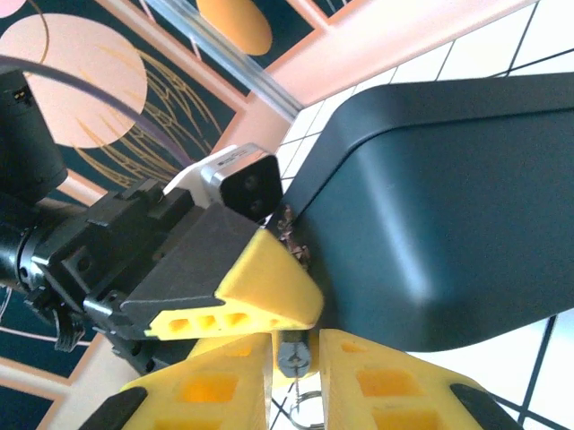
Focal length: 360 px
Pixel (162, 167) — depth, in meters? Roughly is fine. 0.76 meters
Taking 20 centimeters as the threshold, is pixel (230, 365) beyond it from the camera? no
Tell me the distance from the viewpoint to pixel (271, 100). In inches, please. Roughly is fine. 34 inches
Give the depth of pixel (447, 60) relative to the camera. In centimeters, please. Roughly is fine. 45 centimeters
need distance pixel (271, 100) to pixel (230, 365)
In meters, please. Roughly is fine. 0.85 meters
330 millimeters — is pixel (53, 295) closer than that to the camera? yes
